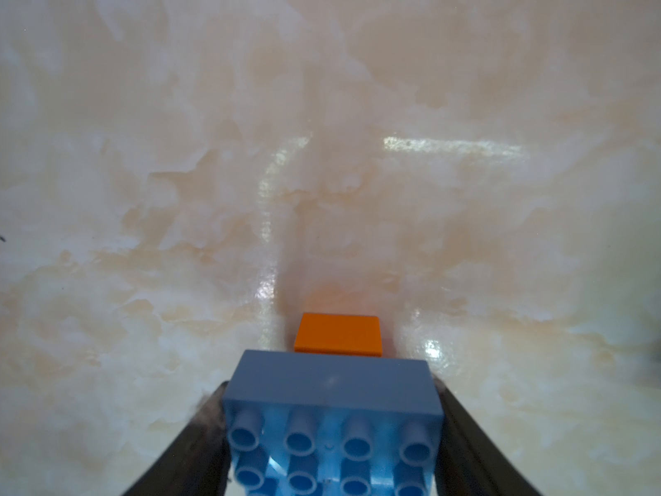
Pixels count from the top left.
Question: How far should the hand move laterally to line up with the blue block at (335, 420)?
Answer: 0.3 centimetres right

Question: What is the depth value of the blue block at (335, 420)?
Answer: 7.4 centimetres

